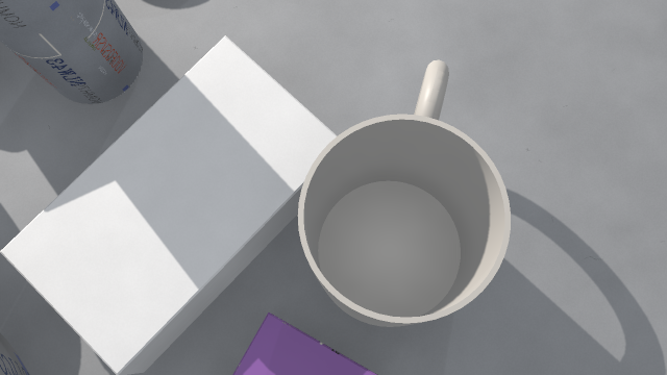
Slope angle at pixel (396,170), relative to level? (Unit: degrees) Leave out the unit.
89
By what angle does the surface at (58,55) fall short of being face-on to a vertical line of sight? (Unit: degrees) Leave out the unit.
90
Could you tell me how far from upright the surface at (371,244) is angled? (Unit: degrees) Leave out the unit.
90
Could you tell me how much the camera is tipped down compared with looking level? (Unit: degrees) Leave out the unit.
77
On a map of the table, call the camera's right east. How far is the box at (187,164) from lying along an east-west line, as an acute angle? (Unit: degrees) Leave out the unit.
47
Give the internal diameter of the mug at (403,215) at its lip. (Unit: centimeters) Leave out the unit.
7.5
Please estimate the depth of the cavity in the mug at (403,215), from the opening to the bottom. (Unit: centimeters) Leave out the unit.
9.7
